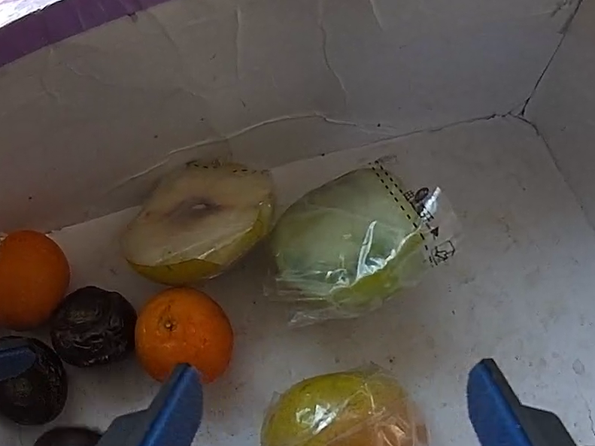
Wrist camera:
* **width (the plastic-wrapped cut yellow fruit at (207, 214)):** 0.060 metres
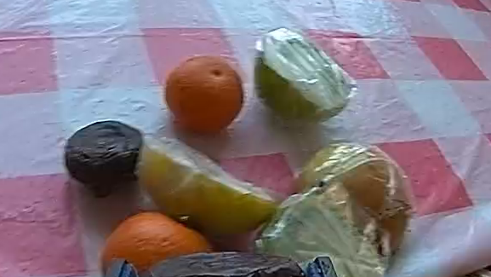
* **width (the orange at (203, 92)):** 0.039 metres
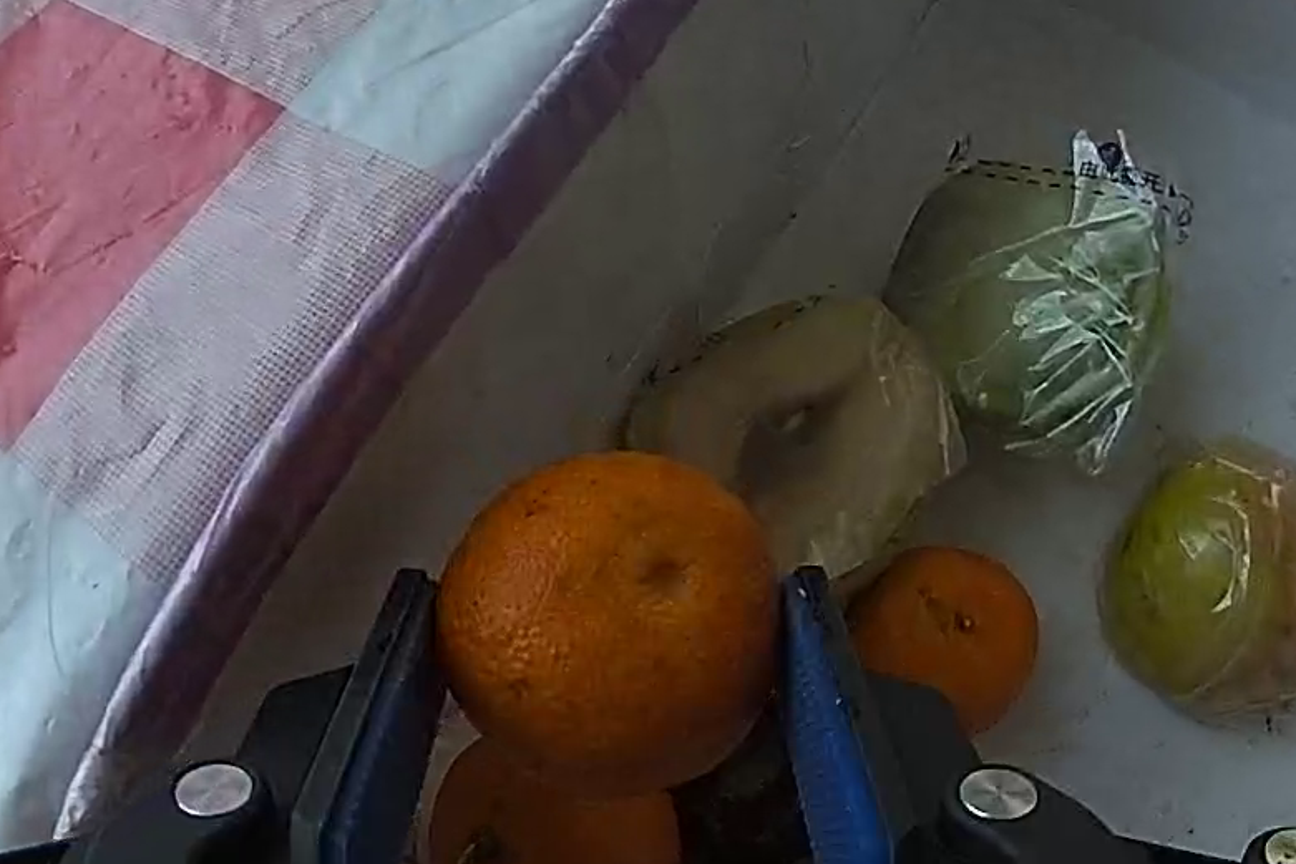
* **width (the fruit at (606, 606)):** 0.038 metres
